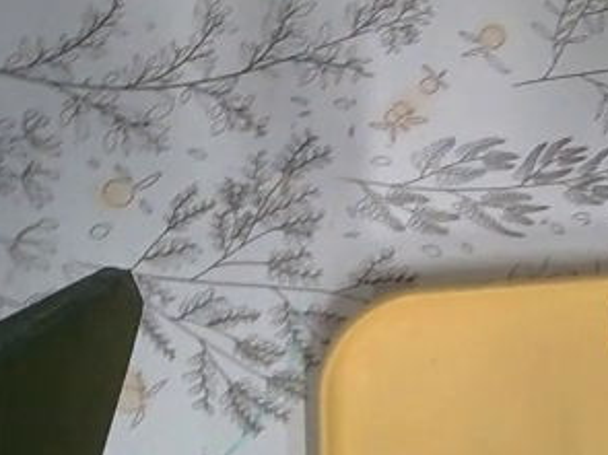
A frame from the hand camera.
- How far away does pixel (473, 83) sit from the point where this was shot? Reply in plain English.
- I'd say 27.0cm.
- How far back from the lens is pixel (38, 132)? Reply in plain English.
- Estimated at 25.7cm.
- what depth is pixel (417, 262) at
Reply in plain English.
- 28.0cm or so.
